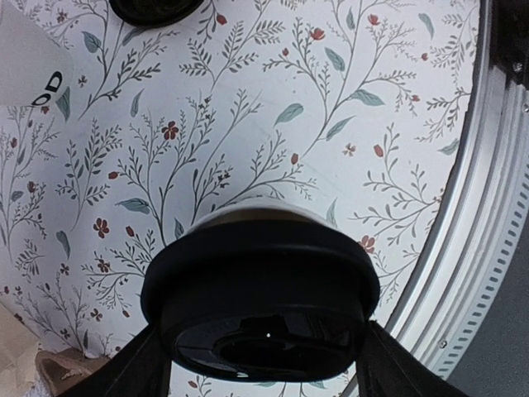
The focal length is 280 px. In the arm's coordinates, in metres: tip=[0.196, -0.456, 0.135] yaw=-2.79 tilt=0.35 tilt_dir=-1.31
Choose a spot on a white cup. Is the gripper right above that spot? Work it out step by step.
White cup: at (35, 65)
Where the gripper would land: (263, 337)
Error right in the image ≈ -0.167 m
Error up in the image ≈ 0.143 m
Image right, in the arm's axes = (cos(yaw), sin(yaw)) = (cos(-2.79), sin(-2.79)) = (-0.939, -0.344)
Image up, in the arm's axes = (-sin(yaw), cos(yaw)) = (0.344, -0.939)
Move = error right × image right + error up × image up = -0.167 × (-0.939, -0.344) + 0.143 × (0.344, -0.939) = (0.206, -0.077) m
Goal = tip + move = (0.196, -0.456) + (0.206, -0.077) = (0.402, -0.533) m
Distance to move = √(0.206² + (-0.077)²) = 0.220 m
Lined up (within 0.02 m)? 0.220 ≥ 0.02, so no
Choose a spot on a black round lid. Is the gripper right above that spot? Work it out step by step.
Black round lid: at (138, 12)
Where the gripper would land: (263, 337)
Error right in the image ≈ -0.099 m
Error up in the image ≈ 0.193 m
Image right, in the arm's axes = (cos(yaw), sin(yaw)) = (cos(-2.79), sin(-2.79)) = (-0.939, -0.344)
Image up, in the arm's axes = (-sin(yaw), cos(yaw)) = (0.344, -0.939)
Move = error right × image right + error up × image up = -0.099 × (-0.939, -0.344) + 0.193 × (0.344, -0.939) = (0.159, -0.147) m
Goal = tip + move = (0.196, -0.456) + (0.159, -0.147) = (0.355, -0.603) m
Distance to move = √(0.159² + (-0.147)²) = 0.217 m
Lined up (within 0.02 m)? 0.217 ≥ 0.02, so no
